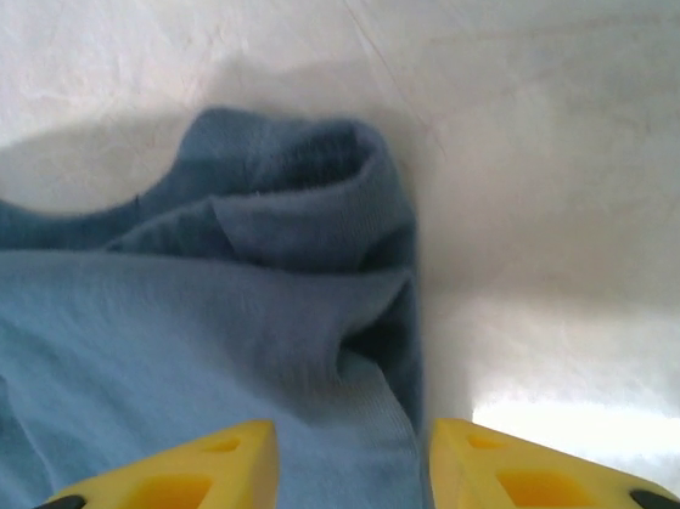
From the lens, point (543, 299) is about 103 mm away.
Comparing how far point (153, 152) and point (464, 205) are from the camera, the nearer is point (464, 205).
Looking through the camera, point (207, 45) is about 119 mm away.
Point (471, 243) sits 106 mm from the camera.
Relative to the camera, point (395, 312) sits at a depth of 102 mm.
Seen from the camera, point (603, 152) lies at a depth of 89 mm.
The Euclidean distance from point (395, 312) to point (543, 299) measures 32 mm.
